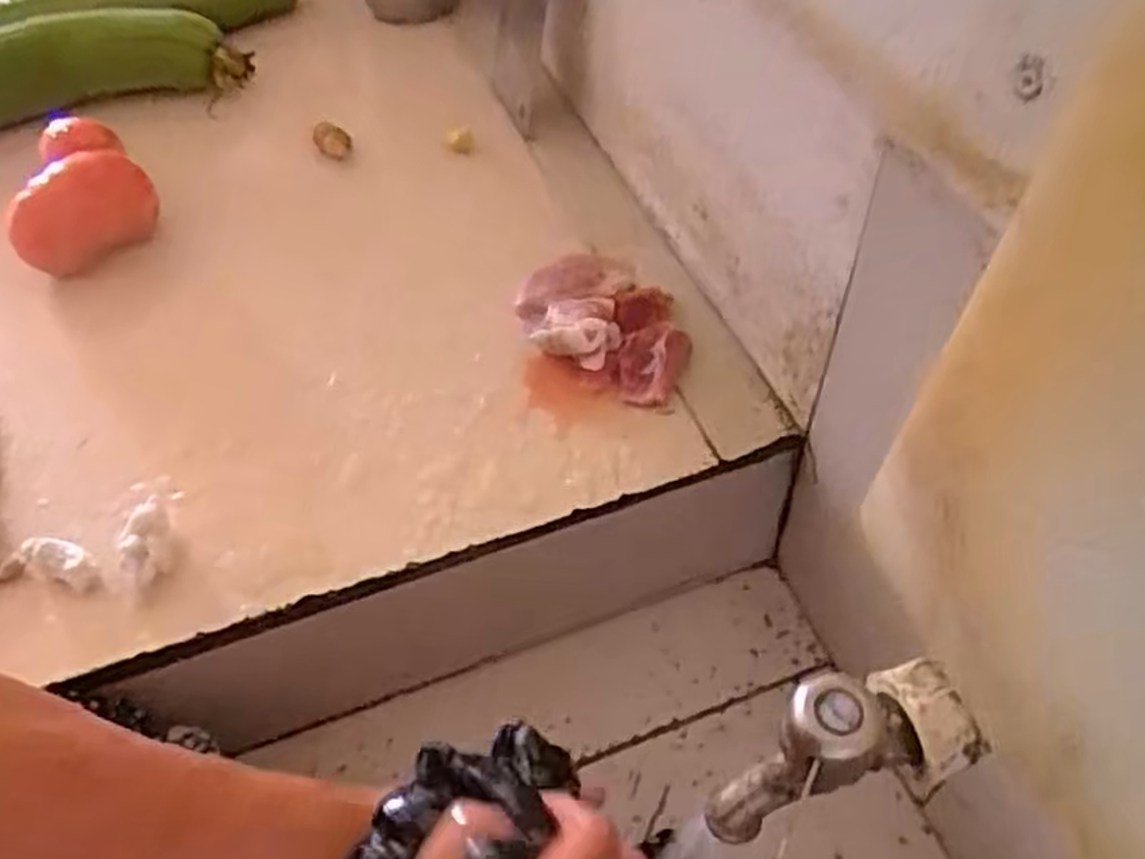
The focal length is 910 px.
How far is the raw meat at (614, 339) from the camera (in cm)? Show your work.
Endpoints: (529, 277), (684, 372)
Physical size ≈ 11.2 cm
Apparent size = √((684 − 529)² + (372 − 277)²) = 182 px
Depth = focal length × physical size / apparent size = 910 × 11.2 / 182 = 56.0 cm
